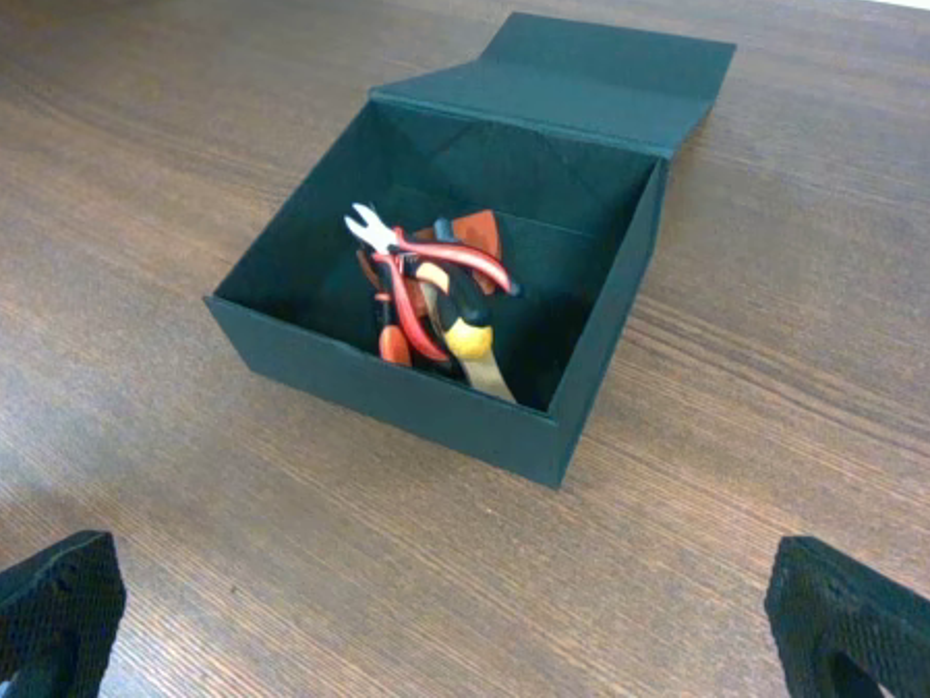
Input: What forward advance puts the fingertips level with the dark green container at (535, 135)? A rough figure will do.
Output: roughly 14 in
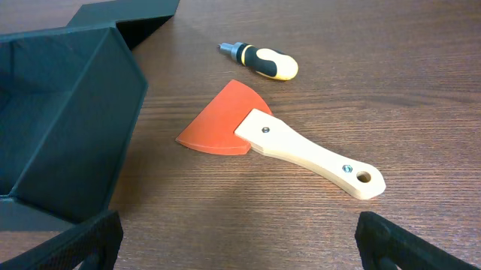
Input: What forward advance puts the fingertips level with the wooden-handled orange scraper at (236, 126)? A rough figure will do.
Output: roughly 6 in
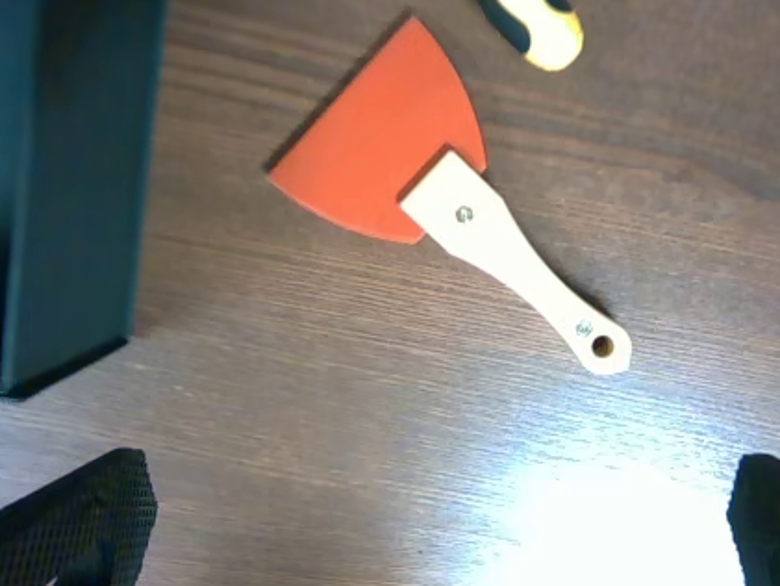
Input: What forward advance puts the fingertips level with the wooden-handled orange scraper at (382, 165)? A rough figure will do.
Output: roughly 8 in
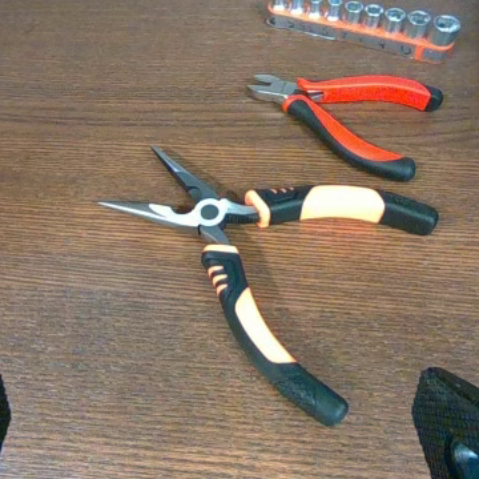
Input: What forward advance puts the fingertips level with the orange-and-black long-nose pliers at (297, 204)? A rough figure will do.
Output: roughly 5 in
